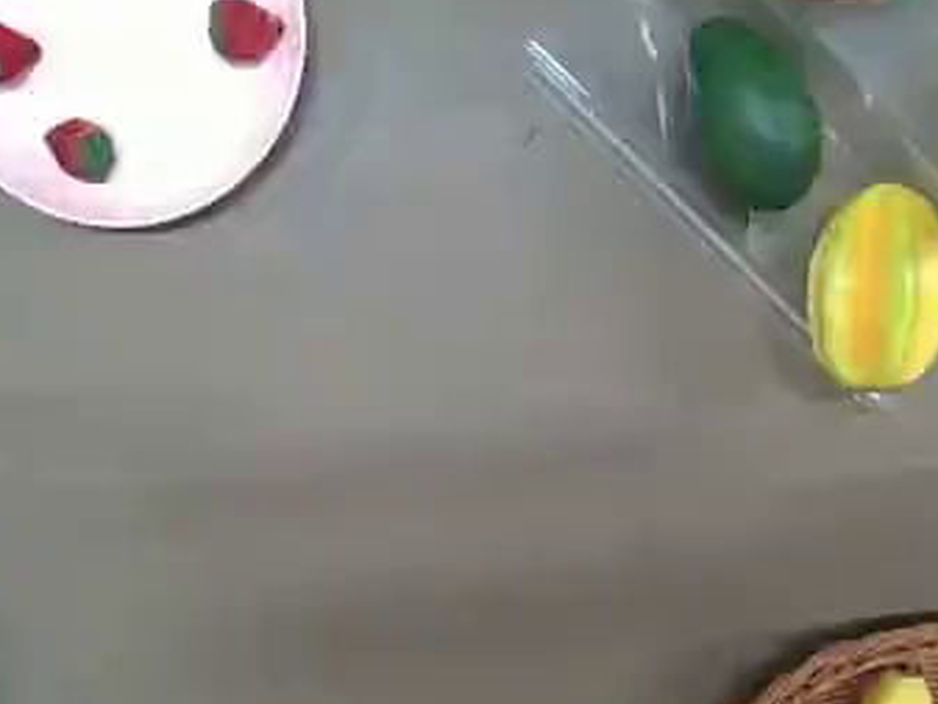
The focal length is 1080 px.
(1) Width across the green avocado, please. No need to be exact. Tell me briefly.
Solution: roughly 58 mm
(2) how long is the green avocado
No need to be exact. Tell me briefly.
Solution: 85 mm or so.
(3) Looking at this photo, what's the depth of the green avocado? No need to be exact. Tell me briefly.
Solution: Somewhere near 511 mm.
